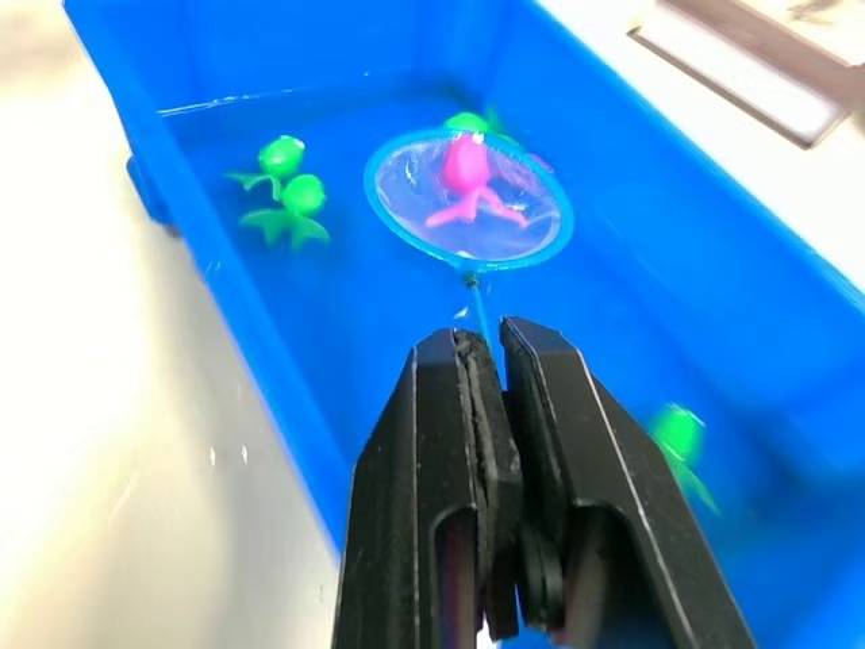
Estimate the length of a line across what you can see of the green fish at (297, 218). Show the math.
Actual span ~ 3.0 cm
Endpoints: (266, 243), (324, 199)
Apparent span = sqrt((324 - 266)**2 + (243 - 199)**2) = 73 px
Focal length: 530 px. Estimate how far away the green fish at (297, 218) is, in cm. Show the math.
Depth = focal length * actual span / apparent span = 530 * 3.0 / 73 = 21.8 cm
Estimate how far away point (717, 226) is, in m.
0.213
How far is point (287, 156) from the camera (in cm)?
22.2
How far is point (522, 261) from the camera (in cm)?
18.6
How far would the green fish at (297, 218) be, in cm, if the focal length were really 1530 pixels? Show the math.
Depth = focal length * actual span / apparent span = 1530 * 3.0 / 73 = 62.9 cm
